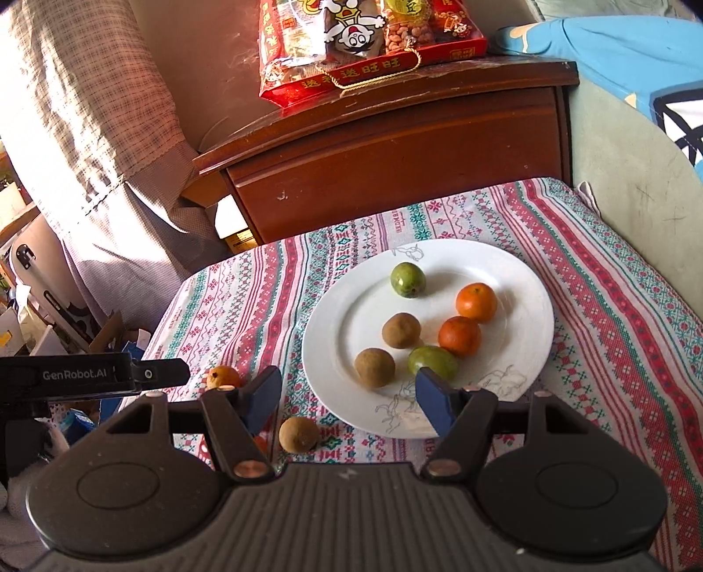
From the camera's viewpoint, the closer of the spot at column 342, row 125 and the spot at column 613, row 371 is the spot at column 613, row 371.
Given the spot at column 382, row 427 and the spot at column 510, row 104, the farther one from the lens is the spot at column 510, row 104.
In this image, the depth of the spot at column 459, row 343 is roughly 209 mm.
The distance between the camera and the spot at column 92, row 201 comes out to 454 mm.
The distance from the spot at column 613, row 371 to the spot at column 342, row 125 is 355 mm.
